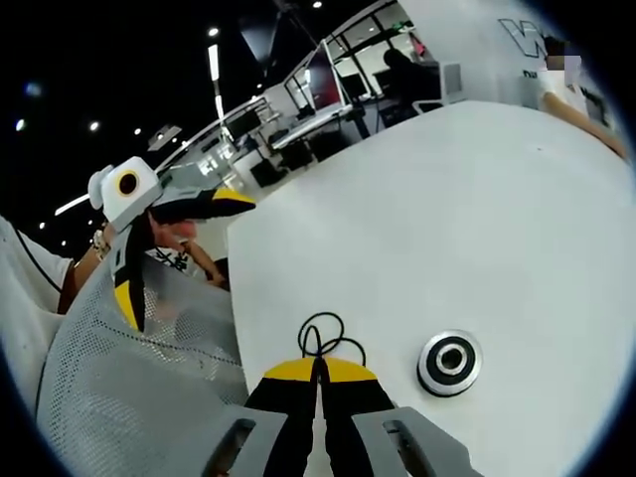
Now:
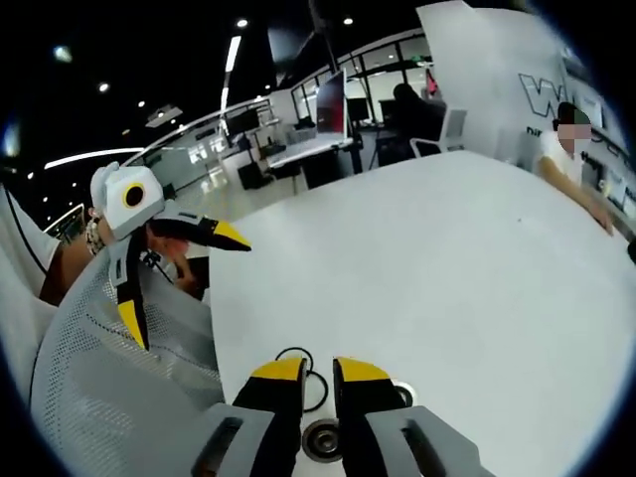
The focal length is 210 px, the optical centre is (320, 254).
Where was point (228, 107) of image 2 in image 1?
[225, 114]
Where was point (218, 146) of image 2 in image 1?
[226, 153]
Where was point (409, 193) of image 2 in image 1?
[420, 144]
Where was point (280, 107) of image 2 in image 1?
[278, 102]
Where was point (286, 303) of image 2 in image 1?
[309, 269]
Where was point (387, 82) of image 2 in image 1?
[375, 55]
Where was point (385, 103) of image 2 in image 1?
[379, 75]
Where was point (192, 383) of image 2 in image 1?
[216, 372]
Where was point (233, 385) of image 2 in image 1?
[258, 367]
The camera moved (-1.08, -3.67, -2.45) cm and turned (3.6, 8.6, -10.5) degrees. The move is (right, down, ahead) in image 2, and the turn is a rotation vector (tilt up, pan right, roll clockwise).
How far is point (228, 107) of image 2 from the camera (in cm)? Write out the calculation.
Match in image 1: (225, 114)
Lens distortion: too large to triangulate
Depth ≈ 390.7 cm
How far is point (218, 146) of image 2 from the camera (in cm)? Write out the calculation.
Match in image 1: (226, 153)
Lens distortion: too large to triangulate
Depth ≈ 419.9 cm
